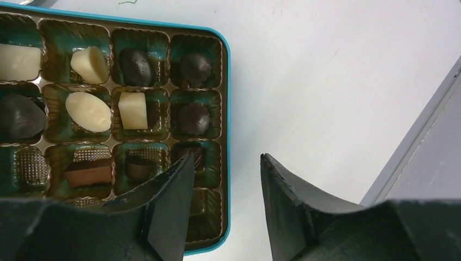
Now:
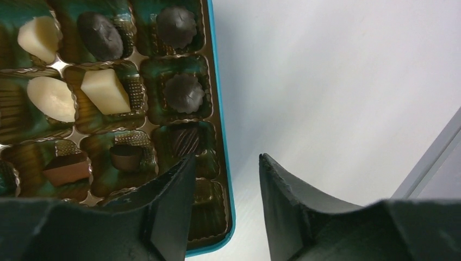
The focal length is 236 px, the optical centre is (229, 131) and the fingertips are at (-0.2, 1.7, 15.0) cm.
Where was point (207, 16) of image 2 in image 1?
[226, 64]
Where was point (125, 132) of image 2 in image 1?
[140, 145]
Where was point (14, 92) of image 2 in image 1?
[55, 101]
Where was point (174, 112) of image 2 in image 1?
[184, 133]
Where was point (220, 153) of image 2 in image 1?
[223, 166]
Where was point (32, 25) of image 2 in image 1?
[87, 52]
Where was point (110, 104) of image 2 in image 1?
[135, 120]
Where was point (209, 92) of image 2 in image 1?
[217, 119]
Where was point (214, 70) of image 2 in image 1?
[226, 103]
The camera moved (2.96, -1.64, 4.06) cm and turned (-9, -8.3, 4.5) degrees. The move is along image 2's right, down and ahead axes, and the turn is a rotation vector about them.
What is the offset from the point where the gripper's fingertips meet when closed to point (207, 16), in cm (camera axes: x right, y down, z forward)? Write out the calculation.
Same point in image 1: (226, 64)
Lens distortion: small
With the camera's turn undone = (226, 64) rotated by (9, 8.3, -4.5) degrees = (254, 20)
Parallax in x = 254 - 207 = 47 px
Pixels from centre = 254 - 229 = 25 px
Depth = (focal length * move right - pixels from centre * move ahead) / parallax = (236 * 2.96 - 25 * 4.06) / 47 = (698.56 - 101.5) / 47 = 597.06 / 47 = 12.7 cm
Right of the camera = (x - centre x) * depth / focal length = (207 - 229) * 12.7 / 236 = -1.2 cm
Down from the camera = (y - centre y) * depth / focal length = (16 - 131) * 12.7 / 236 = -6.2 cm
From the fingertips = (right, down, depth) - fingertips = (-1.2, -6.2, 12.7) - (-0.2, 1.7, 15.0) = (-1.0, -7.9, -2.3) cm
If I closed now, would that point be between the fingertips? no
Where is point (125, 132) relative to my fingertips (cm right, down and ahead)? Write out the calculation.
Same point in image 1: (140, 145)
Lens distortion: small
With the camera's turn undone = (140, 145) rotated by (9, 8.3, -4.5) degrees = (177, 113)
Parallax in x = 177 - 125 = 52 px
Pixels from centre = 177 - 229 = -52 px
Depth = (focal length * move right - pixels from centre * move ahead) / parallax = (236 * 2.96 - (-52) * 4.06) / 52 = (698.56 - (-211.12)) / 52 = 909.68 / 52 = 17.5 cm
Right of the camera = (x - centre x) * depth / focal length = (125 - 229) * 17.5 / 236 = -7.7 cm
Down from the camera = (y - centre y) * depth / focal length = (132 - 131) * 17.5 / 236 = 0.1 cm
From the fingertips = (right, down, depth) - fingertips = (-7.7, 0.1, 17.5) - (-0.2, 1.7, 15.0) = (-7.5, -1.6, 2.5) cm
If I closed now, would that point be between the fingertips? no
